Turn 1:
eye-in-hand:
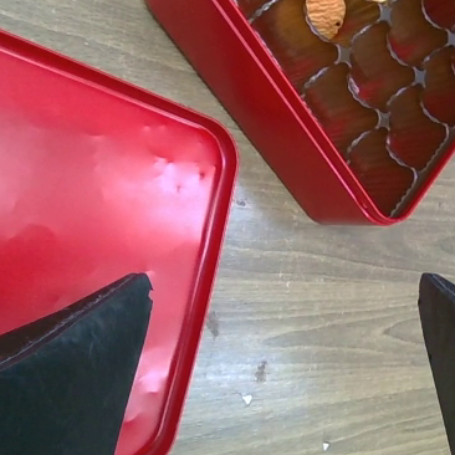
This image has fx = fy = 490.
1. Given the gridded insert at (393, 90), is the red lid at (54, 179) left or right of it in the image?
left
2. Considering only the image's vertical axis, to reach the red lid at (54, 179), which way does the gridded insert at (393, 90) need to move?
down
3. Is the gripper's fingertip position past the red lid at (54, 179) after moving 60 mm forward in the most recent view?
no
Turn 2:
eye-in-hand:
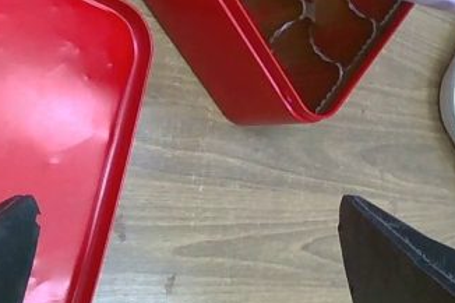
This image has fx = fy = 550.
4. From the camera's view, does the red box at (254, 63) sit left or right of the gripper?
right
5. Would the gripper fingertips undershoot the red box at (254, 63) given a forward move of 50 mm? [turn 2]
yes
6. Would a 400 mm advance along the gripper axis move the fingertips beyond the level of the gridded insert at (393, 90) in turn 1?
yes
